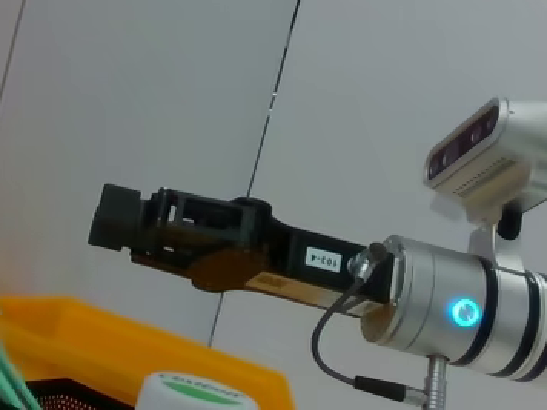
What's the depth of the point at (146, 23) in this frame?
Answer:
729 millimeters.
Would you say the point at (334, 183) lies more than 1600 millimeters from where the camera is? (yes/no)
Answer:
No.
Say which is nearer to the lens: the point at (149, 89) or the point at (240, 117).
Answer:
The point at (149, 89).
